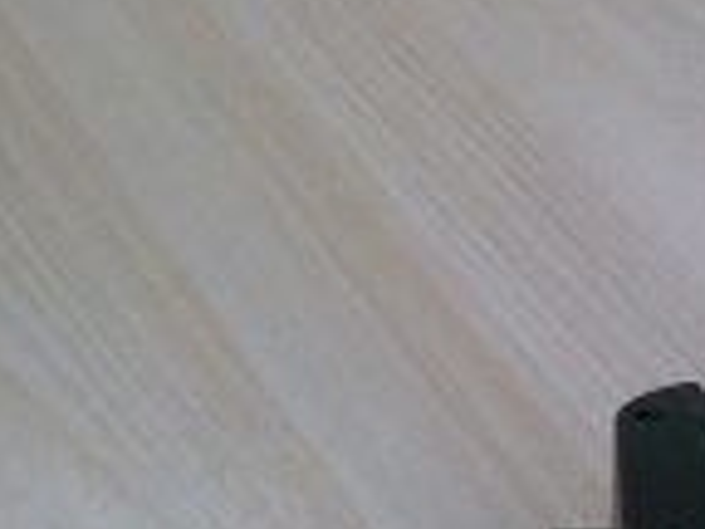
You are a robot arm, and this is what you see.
camera depth of the spot at pixel (315, 213):
0.179 m
the spot at pixel (217, 2) observed depth:
0.211 m
distance between the spot at pixel (540, 247) and the spot at pixel (315, 213):
0.038 m
range delta the spot at pixel (286, 213) minus the spot at pixel (447, 521):
0.037 m
sensor-to-spot at pixel (310, 369) distance:
0.164 m
distance camera to the spot at pixel (540, 247):
0.162 m
